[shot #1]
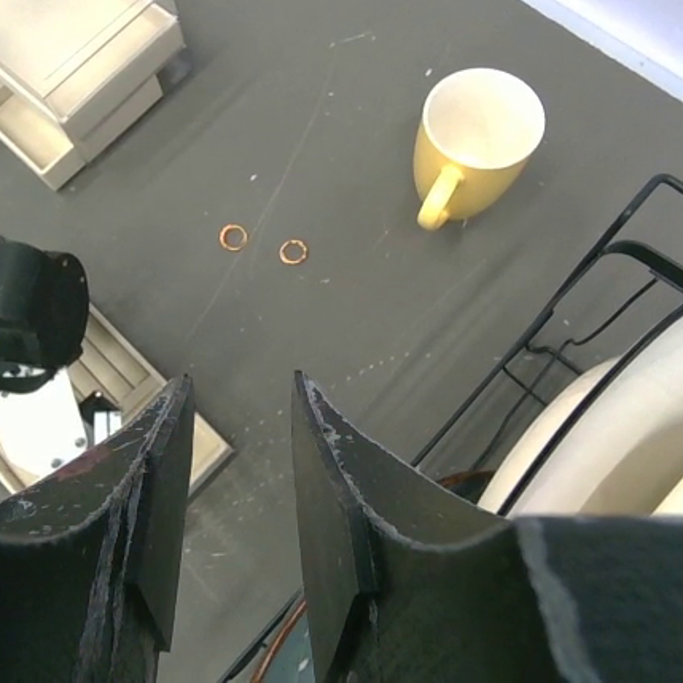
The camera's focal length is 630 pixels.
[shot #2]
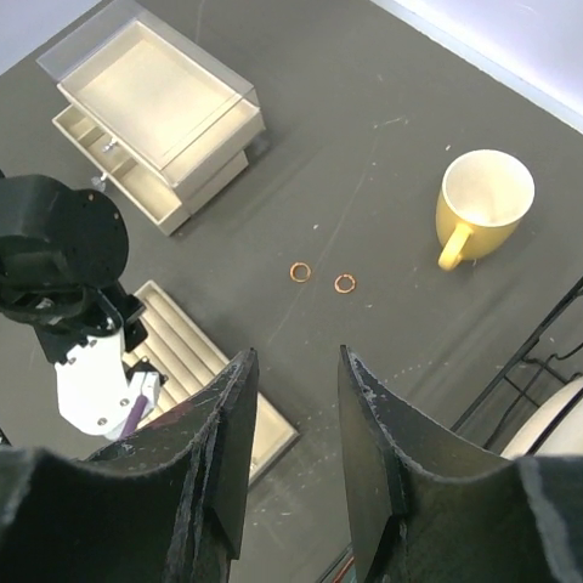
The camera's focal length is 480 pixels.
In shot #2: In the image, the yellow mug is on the right.
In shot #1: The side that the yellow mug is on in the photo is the right.
